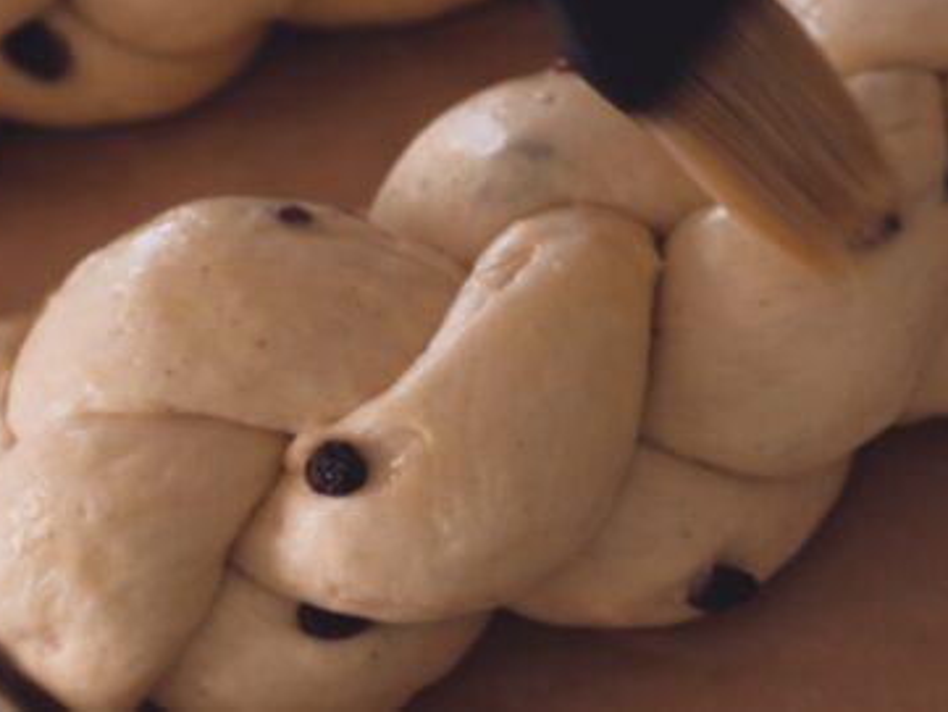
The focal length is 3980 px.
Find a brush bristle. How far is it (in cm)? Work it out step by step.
Position in the image: (778, 135)
Endpoints: (712, 38), (857, 245)
Size in pixels = sqrt((857 - 712)^2 + (245 - 38)^2) = 253 px
Actual size: about 4.3 cm
Distance from the camera = focal length * actual size / size in pixels = 3980 * 4.3 / 253 = 67.6 cm
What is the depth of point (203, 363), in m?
0.695
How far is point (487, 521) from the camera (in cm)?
67.6
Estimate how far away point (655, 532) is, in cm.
70.6
